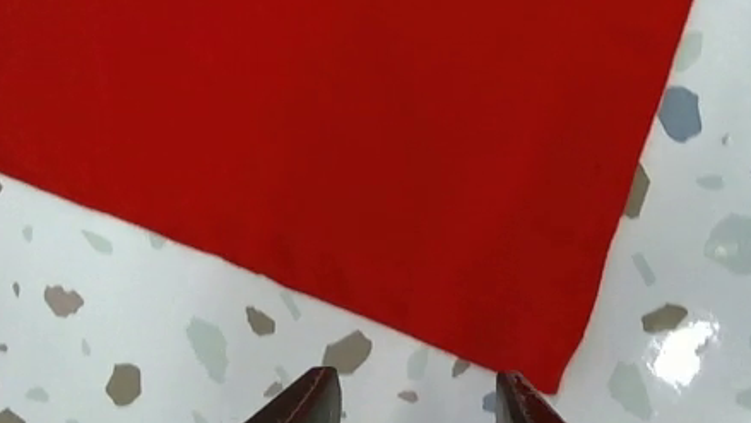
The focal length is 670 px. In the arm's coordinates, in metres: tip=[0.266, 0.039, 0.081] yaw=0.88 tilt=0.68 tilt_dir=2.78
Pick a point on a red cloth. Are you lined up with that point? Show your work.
Red cloth: pixel (366, 77)
Spot straight below the gripper: (479, 304)
Offset right in the picture ~ -0.037 m
Offset up in the picture ~ 0.071 m
Picture right, in the arm's axes = (cos(yaw), sin(yaw)) = (cos(0.88), sin(0.88)) = (0.637, 0.771)
Picture up, in the arm's axes = (-sin(yaw), cos(yaw)) = (-0.771, 0.637)
Move = offset right * picture right + offset up * picture up = -0.037 * (0.637, 0.771) + 0.071 * (-0.771, 0.637) = (-0.078, 0.017) m
Target = tip + move = (0.266, 0.039) + (-0.078, 0.017) = (0.188, 0.056) m
Length of the move = sqrt((-0.078)**2 + 0.017**2) = 0.080 m
Lined up (within 0.02 m)? 0.080 >= 0.02, so no
